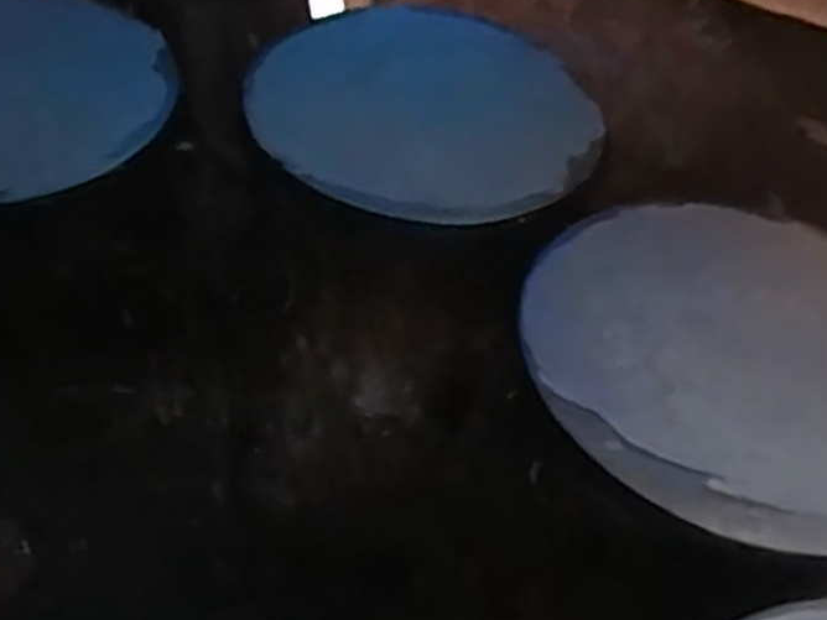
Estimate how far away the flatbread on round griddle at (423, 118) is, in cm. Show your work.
Edge pixels: (247, 74), (598, 161)
Physical size ≈ 37.9 cm
Size in pixels = sqrt((598 - 247)^2 + (161 - 74)^2) = 362 px
Focal length ≈ 880 px
Depth = focal length * physical size / size in pixels = 880 * 37.9 / 362 = 92.1 cm
